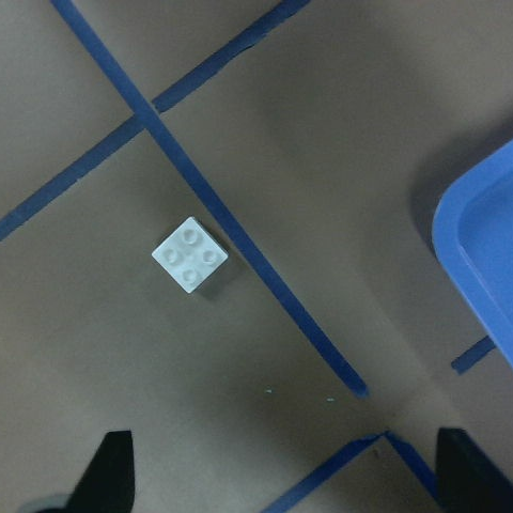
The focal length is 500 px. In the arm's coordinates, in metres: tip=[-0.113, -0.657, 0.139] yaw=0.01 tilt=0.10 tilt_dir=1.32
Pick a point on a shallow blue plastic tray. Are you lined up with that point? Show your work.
Shallow blue plastic tray: pixel (510, 223)
Going straight down, the gripper lands at: (264, 346)
Error right in the image: about 0.153 m
Error up in the image: about 0.072 m
Image right, in the arm's axes = (cos(yaw), sin(yaw)) = (cos(0.01), sin(0.01)) = (1.000, 0.010)
Image up, in the arm's axes = (-sin(yaw), cos(yaw)) = (-0.010, 1.000)
Move = error right * image right + error up * image up = 0.153 * (1.000, 0.010) + 0.072 * (-0.010, 1.000) = (0.152, 0.074) m
New position = tip + move = (-0.113, -0.657) + (0.152, 0.074) = (0.039, -0.583) m
Distance to move = sqrt(0.152^2 + 0.074^2) = 0.169 m
Lined up (within 0.02 m)? 0.169 >= 0.02, so no
